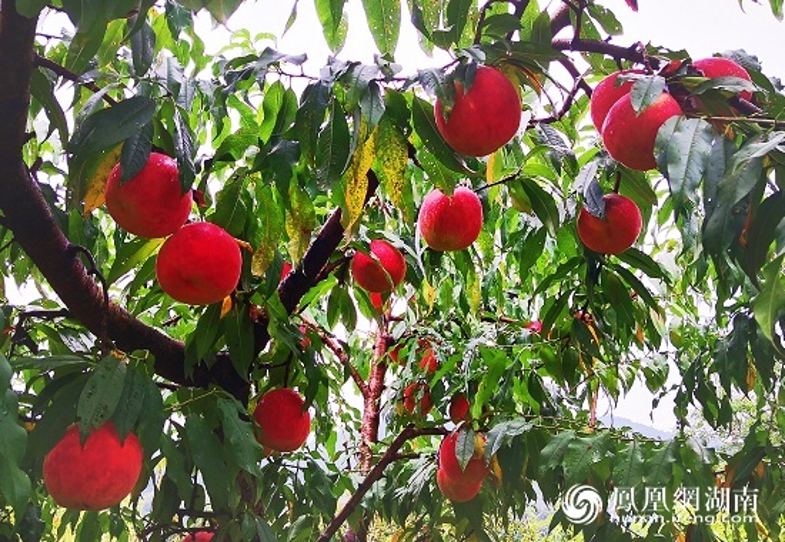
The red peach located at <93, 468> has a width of 7 centimeters.
